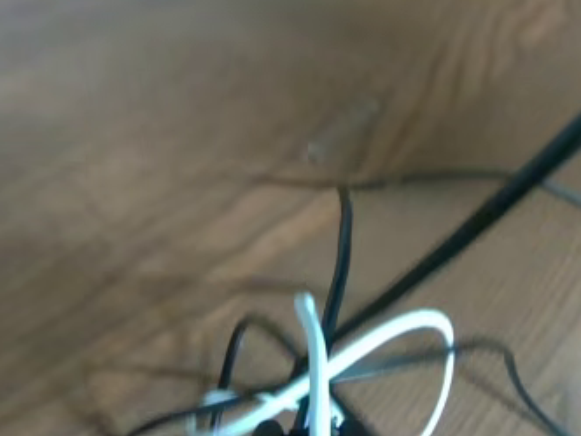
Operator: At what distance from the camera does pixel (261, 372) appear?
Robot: 29.7 cm
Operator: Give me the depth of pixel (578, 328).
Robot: 37.7 cm
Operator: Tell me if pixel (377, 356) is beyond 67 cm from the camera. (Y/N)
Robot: N
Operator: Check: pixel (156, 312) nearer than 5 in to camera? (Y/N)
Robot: N
